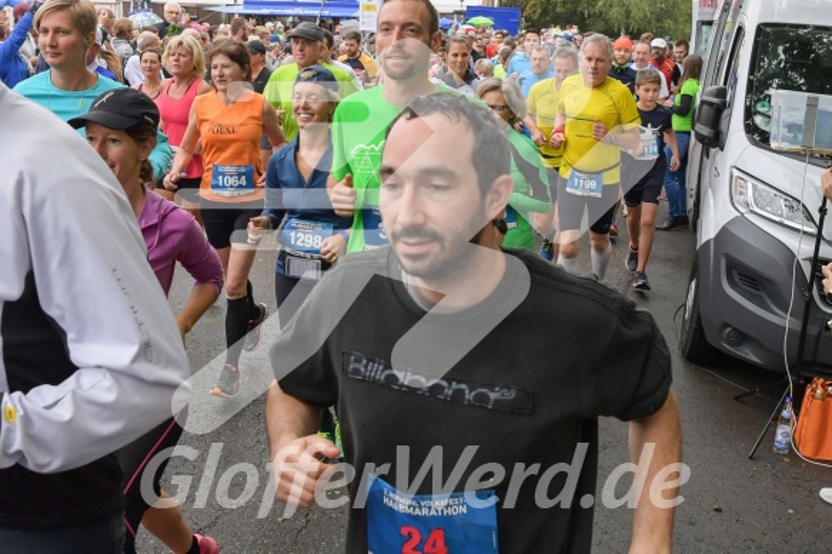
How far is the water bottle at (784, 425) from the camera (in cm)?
487.5
